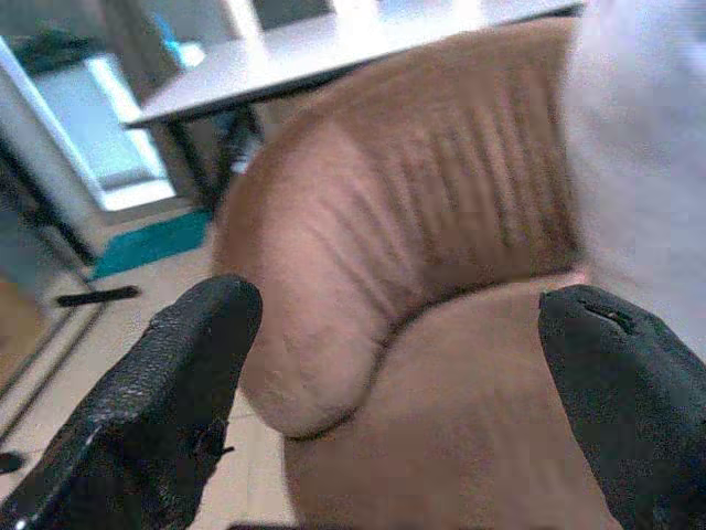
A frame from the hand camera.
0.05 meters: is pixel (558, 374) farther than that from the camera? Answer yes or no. Yes
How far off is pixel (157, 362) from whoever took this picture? Maybe 0.065 meters.
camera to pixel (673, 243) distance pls 0.300 meters from the camera.
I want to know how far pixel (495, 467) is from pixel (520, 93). Roughly 0.491 meters in a straight line.
